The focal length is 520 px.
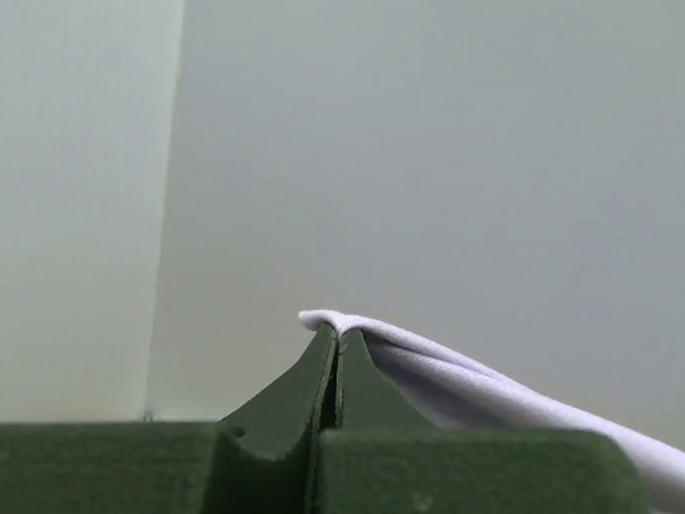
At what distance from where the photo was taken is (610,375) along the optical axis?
0.748 meters

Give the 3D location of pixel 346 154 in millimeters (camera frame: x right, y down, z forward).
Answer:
(6, -133, 677)

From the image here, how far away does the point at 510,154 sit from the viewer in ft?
2.104

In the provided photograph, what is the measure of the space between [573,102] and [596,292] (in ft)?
0.861

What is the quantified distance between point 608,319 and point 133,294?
670mm

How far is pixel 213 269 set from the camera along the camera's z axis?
782 millimetres

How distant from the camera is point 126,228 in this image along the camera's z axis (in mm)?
658

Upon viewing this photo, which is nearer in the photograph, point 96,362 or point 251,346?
point 96,362

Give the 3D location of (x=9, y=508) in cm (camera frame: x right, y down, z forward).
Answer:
(-2.0, 1.5, 3.1)

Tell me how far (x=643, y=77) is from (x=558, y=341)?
0.365m

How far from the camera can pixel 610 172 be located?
2.069 ft

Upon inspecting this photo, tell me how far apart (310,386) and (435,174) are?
60.1 centimetres

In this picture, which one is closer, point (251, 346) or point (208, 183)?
point (208, 183)

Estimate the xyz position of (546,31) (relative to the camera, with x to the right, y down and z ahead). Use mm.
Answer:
(229, -253, 575)

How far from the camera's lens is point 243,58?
2.133 ft

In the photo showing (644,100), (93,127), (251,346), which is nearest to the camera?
(93,127)

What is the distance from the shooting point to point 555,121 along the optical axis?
61.5 centimetres

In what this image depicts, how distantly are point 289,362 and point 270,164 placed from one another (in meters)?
0.318

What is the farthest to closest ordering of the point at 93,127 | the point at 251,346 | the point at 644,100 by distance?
the point at 251,346
the point at 644,100
the point at 93,127

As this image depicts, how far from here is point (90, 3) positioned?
1.524ft

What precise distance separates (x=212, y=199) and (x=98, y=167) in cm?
19.7

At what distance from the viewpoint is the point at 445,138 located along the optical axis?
64.7 cm

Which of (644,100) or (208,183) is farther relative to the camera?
(208,183)
